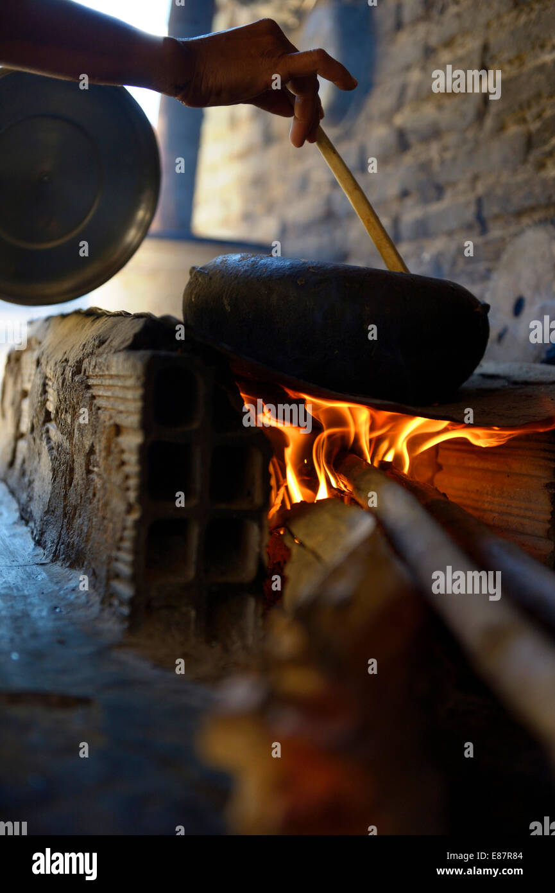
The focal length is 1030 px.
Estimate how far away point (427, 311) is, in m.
0.818
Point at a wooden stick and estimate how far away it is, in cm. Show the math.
Position in the image: (360, 203)
Endpoints: (317, 128), (401, 272)
Apparent size = √((401 - 317)² + (272 - 128)²) = 167 px
Actual size ≈ 15.0 cm
Depth = focal length · actual size / apparent size = 1030 · 15.0 / 167 = 92.5 cm
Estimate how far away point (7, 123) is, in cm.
88.2
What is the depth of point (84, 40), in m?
0.782
